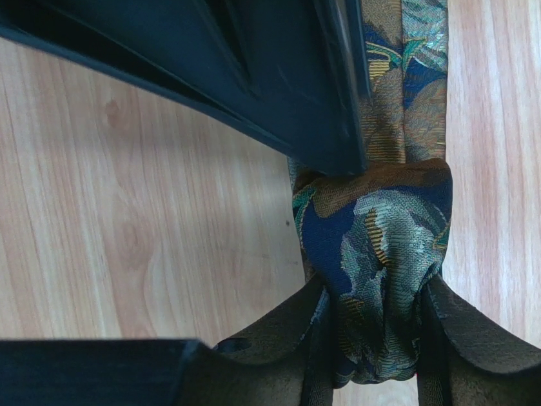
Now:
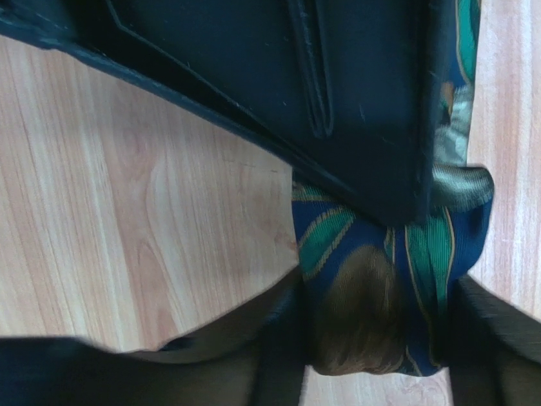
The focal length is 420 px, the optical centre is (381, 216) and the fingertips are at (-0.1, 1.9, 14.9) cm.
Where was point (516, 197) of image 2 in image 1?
[500, 269]
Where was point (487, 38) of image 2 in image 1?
[461, 124]
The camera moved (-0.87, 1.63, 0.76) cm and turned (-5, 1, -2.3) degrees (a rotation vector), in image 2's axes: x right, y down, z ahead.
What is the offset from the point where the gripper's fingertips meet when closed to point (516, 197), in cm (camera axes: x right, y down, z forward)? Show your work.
Same point in image 1: (500, 269)
Lens distortion: small
With the camera's turn undone = (500, 269) rotated by (5, -1, 2.3) degrees = (490, 236)
Disparity in y = 236 - 197 = 39 px
Pixels from centre = 236 - 216 = 20 px
Depth = (focal length × move down - pixels from centre × move ahead) / disparity = (420 × 1.63 - 20 × 0.76) / 39 = (684.6 - 15.2) / 39 = 669.4 / 39 = 17.2 cm
Right of the camera = (x - centre x) × depth / focal length = (516 - 381) × 17.2 / 420 = 5.5 cm
Down from the camera = (y - centre y) × depth / focal length = (197 - 216) × 17.2 / 420 = -0.8 cm
Offset = (right, down, depth) - fingertips = (5.5, -0.8, 17.2) - (-0.1, 1.9, 14.9) = (5.6, -2.7, 2.3) cm
Between the fingers? no
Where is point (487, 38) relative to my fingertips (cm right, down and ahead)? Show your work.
Same point in image 1: (461, 124)
Lens distortion: small
With the camera's turn undone = (461, 124) rotated by (5, -1, 2.3) degrees = (460, 88)
Disparity in y = 88 - 38 = 50 px
Pixels from centre = 88 - 216 = -128 px
Depth = (focal length × move down - pixels from centre × move ahead) / disparity = (420 × 1.63 - (-128) × 0.76) / 50 = (684.6 - (-97.28)) / 50 = 781.88 / 50 = 15.6 cm
Right of the camera = (x - centre x) × depth / focal length = (487 - 381) × 15.6 / 420 = 3.9 cm
Down from the camera = (y - centre y) × depth / focal length = (38 - 216) × 15.6 / 420 = -6.6 cm
Offset = (right, down, depth) - fingertips = (3.9, -6.6, 15.6) - (-0.1, 1.9, 14.9) = (4.0, -8.5, 0.7) cm
Between the fingers? no
